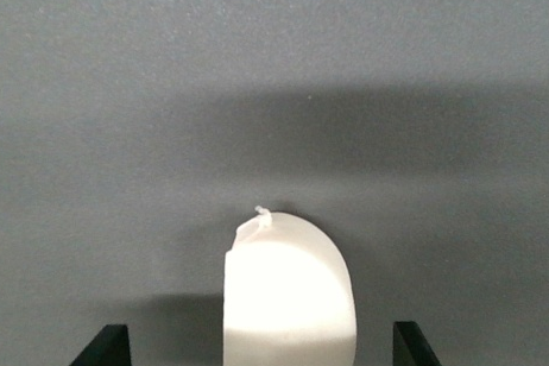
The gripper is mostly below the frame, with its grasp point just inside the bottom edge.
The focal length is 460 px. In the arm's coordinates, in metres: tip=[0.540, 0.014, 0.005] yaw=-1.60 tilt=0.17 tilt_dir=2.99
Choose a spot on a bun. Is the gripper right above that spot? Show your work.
Bun: at (289, 326)
Going straight down, the gripper lands at: (263, 353)
Offset right in the picture ≈ 0.010 m
Offset up in the picture ≈ 0.026 m
Picture right, in the arm's axes = (cos(yaw), sin(yaw)) = (cos(-1.60), sin(-1.60)) = (-0.029, -1.000)
Picture up, in the arm's axes = (-sin(yaw), cos(yaw)) = (1.000, -0.029)
Move = offset right * picture right + offset up * picture up = 0.010 * (-0.029, -1.000) + 0.026 * (1.000, -0.029) = (0.026, -0.011) m
New position = tip + move = (0.540, 0.014) + (0.026, -0.011) = (0.566, 0.003) m
Length of the move = sqrt(0.026^2 + (-0.011)^2) = 0.028 m
Lined up (within 0.02 m)? 0.028 >= 0.02, so no
